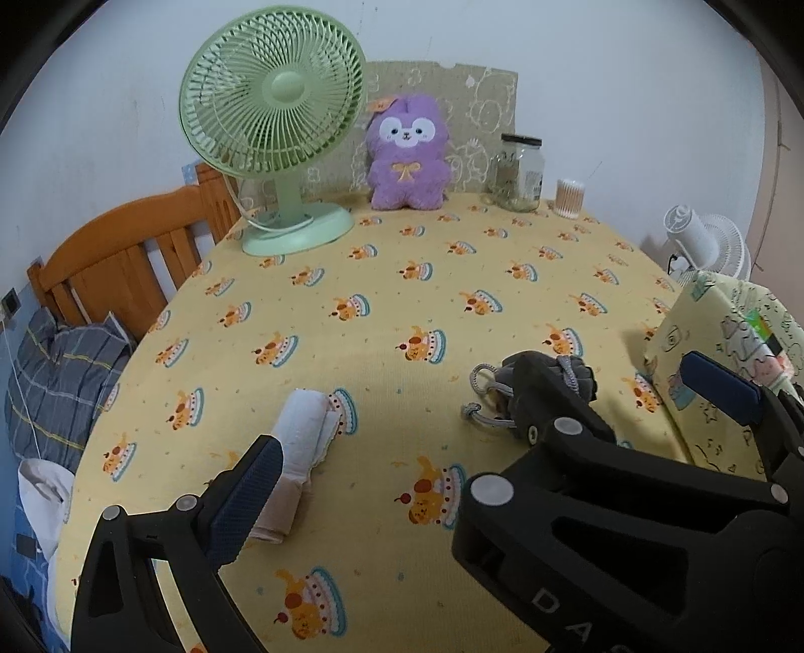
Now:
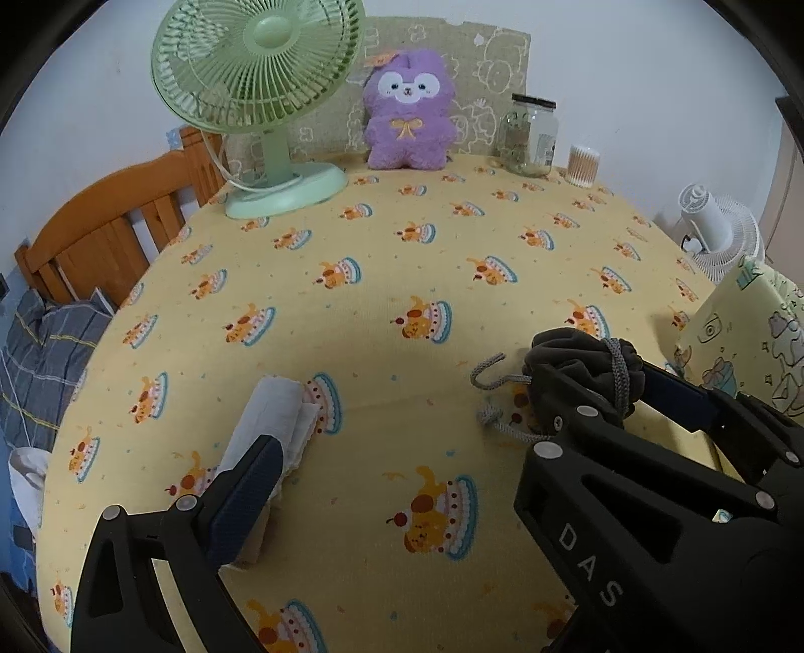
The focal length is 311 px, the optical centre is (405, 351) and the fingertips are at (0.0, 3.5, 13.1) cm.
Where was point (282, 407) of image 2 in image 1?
[311, 412]
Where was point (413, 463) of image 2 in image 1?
[414, 455]
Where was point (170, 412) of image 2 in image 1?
[207, 420]
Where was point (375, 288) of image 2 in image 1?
[382, 319]
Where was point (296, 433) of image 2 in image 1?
[322, 433]
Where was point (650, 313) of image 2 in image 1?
[622, 331]
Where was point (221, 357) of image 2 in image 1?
[252, 376]
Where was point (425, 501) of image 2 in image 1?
[425, 483]
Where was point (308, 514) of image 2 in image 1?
[332, 496]
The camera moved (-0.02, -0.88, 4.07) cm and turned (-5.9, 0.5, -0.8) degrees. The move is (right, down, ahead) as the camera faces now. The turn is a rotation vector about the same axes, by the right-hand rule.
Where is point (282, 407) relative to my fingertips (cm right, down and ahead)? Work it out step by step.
Match in image 1: (311, 412)
Lens distortion: small
Corrected for the turn = (311, 412) rotated by (5.9, -0.5, 0.8) degrees = (309, 378)
Disparity in y = 378 - 407 = -29 px
Pixels from centre = 378 - 351 = 27 px
Depth = (focal length * move down - pixels from centre * move ahead) / disparity = (311 * (-0.88) - 27 * 4.07) / (-29) = (-273.68 - 109.89) / (-29) = -383.57 / (-29) = 13.2 cm
Right of the camera ≈ -5.6 cm
Down from the camera ≈ 2.6 cm
Offset = (right, down, depth) - fingertips = (-5.6, 2.6, 13.2) - (0.0, 3.5, 13.1) = (-5.6, -0.9, 0.1) cm
Between the fingers? no
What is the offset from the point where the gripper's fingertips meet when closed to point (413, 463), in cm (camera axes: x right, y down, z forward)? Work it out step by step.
Match in image 1: (414, 455)
Lens distortion: small
Corrected for the turn = (414, 455) rotated by (5.9, -0.5, 0.8) degrees = (410, 421)
Disparity in y = 421 - 463 = -42 px
Pixels from centre = 421 - 351 = 70 px
Depth = (focal length * move down - pixels from centre * move ahead) / disparity = (311 * (-0.88) - 70 * 4.07) / (-42) = (-273.68 - 284.9) / (-42) = -558.58 / (-42) = 13.3 cm
Right of the camera ≈ 0.3 cm
Down from the camera ≈ 5.1 cm
Offset = (right, down, depth) - fingertips = (0.3, 5.1, 13.3) - (0.0, 3.5, 13.1) = (0.3, 1.6, 0.2) cm
Between the fingers? maybe
